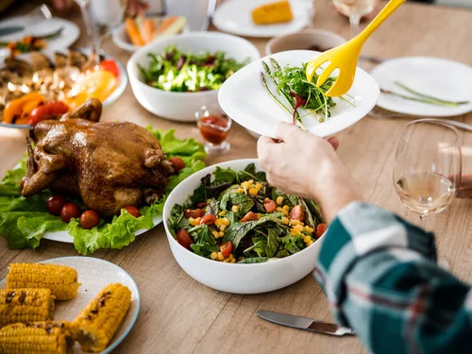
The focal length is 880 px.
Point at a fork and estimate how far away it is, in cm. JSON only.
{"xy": [401, 116], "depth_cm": 156.6}
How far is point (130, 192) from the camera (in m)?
1.298
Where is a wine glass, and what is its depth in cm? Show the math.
Pixel: (428, 166)
Endpoints: (422, 217), (432, 119)
Span in the image = √((432 − 422)² + (217 − 119)²) = 99 px
Actual span ≈ 13.6 cm
Distance = focal length × actual span / span in the image = 880 × 13.6 / 99 = 120.9 cm
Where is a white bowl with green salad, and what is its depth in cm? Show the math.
Pixel: (241, 230)
Endpoints: (165, 206), (316, 253)
Span in the image = √((316 − 165)² + (253 − 206)²) = 158 px
Actual span ≈ 21.9 cm
Distance = focal length × actual span / span in the image = 880 × 21.9 / 158 = 122.0 cm
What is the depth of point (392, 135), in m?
1.523
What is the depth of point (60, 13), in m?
1.941
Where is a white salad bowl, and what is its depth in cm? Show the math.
Pixel: (235, 272)
Endpoints: (165, 204), (288, 285)
Span in the image = √((288 − 165)² + (285 − 204)²) = 147 px
Actual span ≈ 19.6 cm
Distance = focal length × actual span / span in the image = 880 × 19.6 / 147 = 117.3 cm
